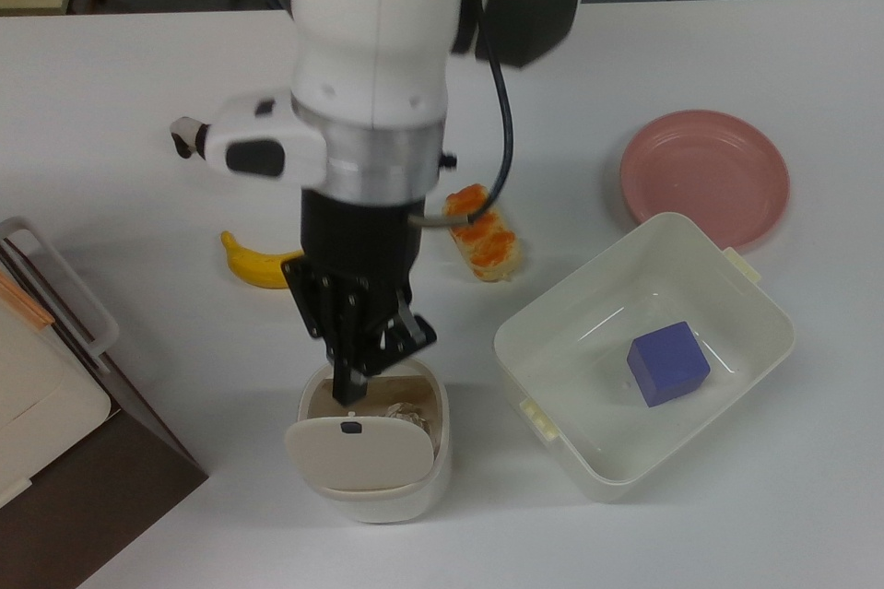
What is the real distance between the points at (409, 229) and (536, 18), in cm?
14.9
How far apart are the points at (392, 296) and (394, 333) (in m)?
0.028
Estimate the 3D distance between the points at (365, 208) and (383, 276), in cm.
4.5
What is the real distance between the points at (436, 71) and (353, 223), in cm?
9.9
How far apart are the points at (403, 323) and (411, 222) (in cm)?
6.6
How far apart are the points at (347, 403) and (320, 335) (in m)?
0.055
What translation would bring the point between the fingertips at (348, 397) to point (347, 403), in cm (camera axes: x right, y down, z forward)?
0.1, 0.3, -0.9
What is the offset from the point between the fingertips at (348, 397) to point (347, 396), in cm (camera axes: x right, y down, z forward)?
0.2, -0.2, -1.4
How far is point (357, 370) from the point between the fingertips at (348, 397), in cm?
4.1
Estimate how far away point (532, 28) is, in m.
0.502
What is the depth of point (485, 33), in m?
0.505
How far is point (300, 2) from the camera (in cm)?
41.9
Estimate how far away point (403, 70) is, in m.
0.427
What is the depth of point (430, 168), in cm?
47.7
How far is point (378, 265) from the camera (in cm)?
49.6
